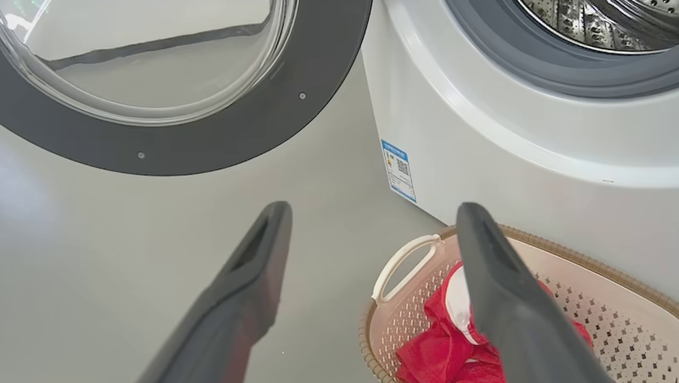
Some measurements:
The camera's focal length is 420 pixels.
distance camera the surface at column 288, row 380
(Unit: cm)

Somewhere near 53.2 centimeters.

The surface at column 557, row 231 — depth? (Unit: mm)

437 millimeters, roughly.

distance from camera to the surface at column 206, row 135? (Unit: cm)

Around 48.9 centimeters.

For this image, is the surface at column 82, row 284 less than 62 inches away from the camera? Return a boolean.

True

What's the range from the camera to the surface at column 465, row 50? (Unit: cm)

It's roughly 42.6 centimeters from the lens.

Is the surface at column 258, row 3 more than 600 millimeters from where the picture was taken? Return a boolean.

False

